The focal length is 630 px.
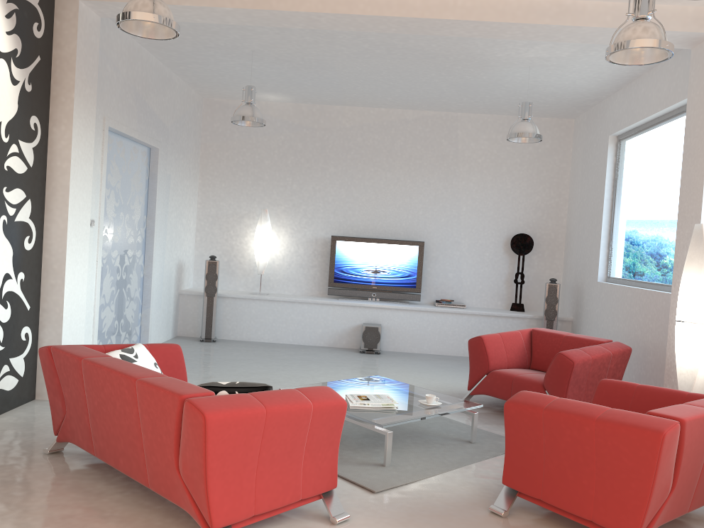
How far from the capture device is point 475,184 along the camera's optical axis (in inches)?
366

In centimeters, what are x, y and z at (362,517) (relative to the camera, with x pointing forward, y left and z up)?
(339, -6, -136)

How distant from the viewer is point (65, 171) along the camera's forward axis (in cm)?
519

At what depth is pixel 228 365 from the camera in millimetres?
7152

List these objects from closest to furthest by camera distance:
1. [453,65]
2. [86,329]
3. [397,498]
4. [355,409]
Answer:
[397,498], [355,409], [86,329], [453,65]

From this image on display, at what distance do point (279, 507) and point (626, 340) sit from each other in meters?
4.97

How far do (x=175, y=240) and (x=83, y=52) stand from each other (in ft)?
11.9

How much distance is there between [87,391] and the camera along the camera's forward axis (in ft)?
11.5

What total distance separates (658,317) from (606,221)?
201cm

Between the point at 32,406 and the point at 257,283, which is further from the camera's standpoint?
the point at 257,283

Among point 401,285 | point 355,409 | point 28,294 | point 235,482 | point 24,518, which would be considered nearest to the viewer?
point 235,482

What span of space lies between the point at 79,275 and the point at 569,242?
6.58 metres

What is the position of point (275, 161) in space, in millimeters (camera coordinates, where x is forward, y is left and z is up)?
(9417, 1141, 1533)

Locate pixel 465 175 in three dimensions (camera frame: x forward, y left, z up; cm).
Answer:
(930, -167, 131)

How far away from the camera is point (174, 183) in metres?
8.37

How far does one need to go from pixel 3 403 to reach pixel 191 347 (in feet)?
11.0

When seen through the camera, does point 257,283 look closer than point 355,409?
No

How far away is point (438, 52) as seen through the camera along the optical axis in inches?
256

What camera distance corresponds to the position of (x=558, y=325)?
871cm

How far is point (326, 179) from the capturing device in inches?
370

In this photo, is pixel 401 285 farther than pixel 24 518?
Yes

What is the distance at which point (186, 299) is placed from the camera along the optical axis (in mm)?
8924

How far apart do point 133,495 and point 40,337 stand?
233cm
